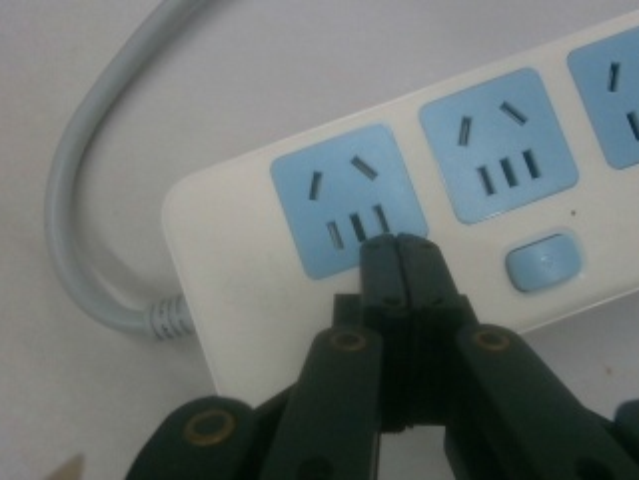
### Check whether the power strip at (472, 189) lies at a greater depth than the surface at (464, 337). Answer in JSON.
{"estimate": true}

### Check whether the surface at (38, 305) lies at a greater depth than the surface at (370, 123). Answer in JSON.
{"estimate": true}

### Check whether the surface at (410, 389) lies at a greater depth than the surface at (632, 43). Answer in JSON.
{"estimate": false}

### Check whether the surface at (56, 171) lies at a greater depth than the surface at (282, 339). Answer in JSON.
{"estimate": true}

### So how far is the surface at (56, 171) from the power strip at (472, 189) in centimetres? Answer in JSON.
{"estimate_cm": 13.3}

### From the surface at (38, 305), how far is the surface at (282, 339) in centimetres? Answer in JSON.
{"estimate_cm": 9.5}

